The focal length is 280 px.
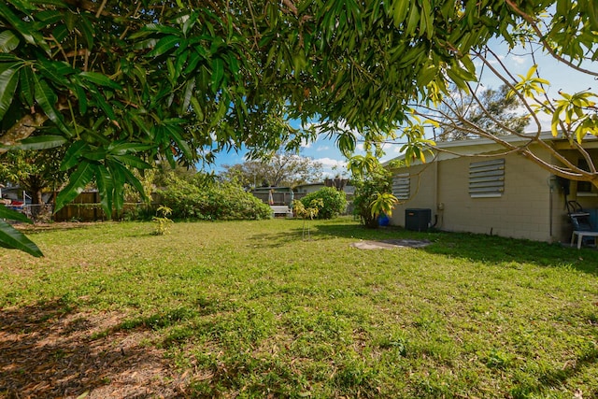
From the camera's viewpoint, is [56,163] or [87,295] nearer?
[56,163]

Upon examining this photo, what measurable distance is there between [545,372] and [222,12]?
369 cm

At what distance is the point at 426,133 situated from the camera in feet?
7.94

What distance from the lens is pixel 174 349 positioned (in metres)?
2.63

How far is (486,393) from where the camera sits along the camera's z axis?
204 cm

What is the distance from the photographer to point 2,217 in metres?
0.73

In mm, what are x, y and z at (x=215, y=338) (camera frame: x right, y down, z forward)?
(-848, 1412, 2797)

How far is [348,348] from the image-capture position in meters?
2.58

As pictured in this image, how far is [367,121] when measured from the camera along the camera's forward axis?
2.12 m

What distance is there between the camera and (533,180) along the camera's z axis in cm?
730

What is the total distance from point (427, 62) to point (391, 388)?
2.28 metres

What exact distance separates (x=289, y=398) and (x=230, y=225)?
11249 mm

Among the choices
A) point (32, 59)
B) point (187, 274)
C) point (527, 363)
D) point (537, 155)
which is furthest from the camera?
point (537, 155)

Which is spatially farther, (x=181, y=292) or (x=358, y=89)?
(x=181, y=292)

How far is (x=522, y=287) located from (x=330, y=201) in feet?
41.7

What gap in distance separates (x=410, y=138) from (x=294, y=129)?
1949 millimetres

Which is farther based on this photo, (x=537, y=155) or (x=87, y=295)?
(x=537, y=155)

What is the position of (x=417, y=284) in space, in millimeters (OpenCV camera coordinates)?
(1809, 1302, 4223)

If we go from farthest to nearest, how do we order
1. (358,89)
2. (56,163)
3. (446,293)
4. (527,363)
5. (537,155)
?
(537,155)
(446,293)
(56,163)
(527,363)
(358,89)

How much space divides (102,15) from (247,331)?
282 cm

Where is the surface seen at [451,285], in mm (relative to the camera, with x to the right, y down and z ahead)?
(2302, 1295, 4156)

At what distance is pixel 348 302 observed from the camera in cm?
355

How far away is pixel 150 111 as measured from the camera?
1428 mm
